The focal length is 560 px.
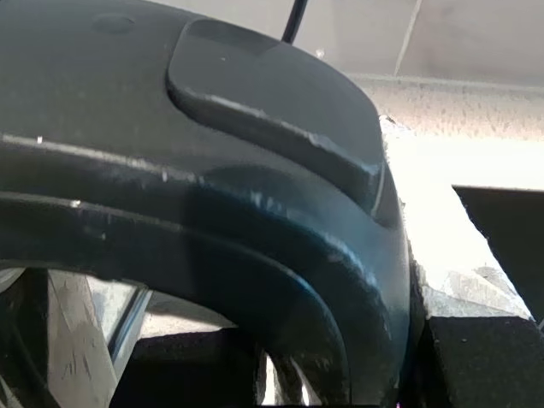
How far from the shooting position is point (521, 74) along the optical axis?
0.414m

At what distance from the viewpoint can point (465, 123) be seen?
42.7cm

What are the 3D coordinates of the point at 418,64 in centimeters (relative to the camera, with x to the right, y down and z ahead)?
(10.8, -10.3, 40.4)

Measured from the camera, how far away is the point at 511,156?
43.0cm

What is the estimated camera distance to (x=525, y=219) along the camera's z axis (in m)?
0.387

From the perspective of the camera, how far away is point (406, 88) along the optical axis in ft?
1.375

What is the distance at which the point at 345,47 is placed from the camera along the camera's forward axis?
39.1cm

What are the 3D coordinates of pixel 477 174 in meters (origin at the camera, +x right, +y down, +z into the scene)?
(0.154, -0.023, 0.413)

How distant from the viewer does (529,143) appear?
43.4 centimetres

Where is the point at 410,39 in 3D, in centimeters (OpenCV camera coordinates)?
(9.8, -11.7, 38.8)

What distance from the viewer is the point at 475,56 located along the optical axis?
1.312 ft

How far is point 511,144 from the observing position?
0.432m
